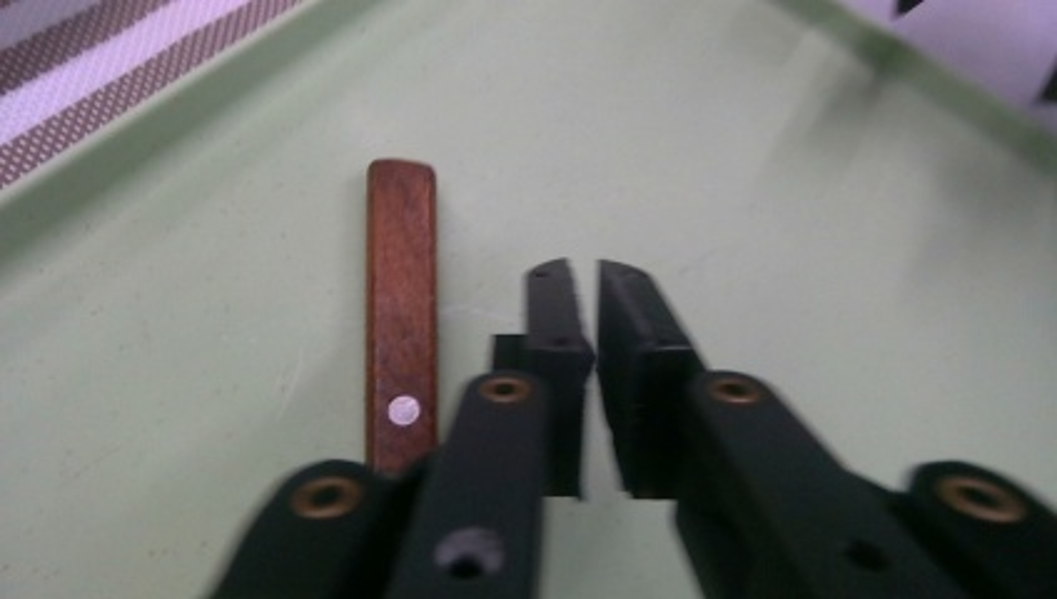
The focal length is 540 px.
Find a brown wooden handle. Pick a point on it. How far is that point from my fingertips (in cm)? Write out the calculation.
Where the fingertips would meet: at (577, 309), depth ≈ 11.2 cm
Brown wooden handle: at (402, 180), depth ≈ 13.0 cm
Forward = object depth - fingertip depth = 13.0 - 11.2 = 1.8 cm
Right of the fingertips ≈ -4.0 cm
Down from the fingertips ≈ -3.1 cm
Total distance = √(forward² + right² + down²) = √(1.8² + (-4.0)² + (-3.1)²) = 5.4 cm
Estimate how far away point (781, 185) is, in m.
0.179
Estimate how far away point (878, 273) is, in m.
0.173
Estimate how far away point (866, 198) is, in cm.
18.8
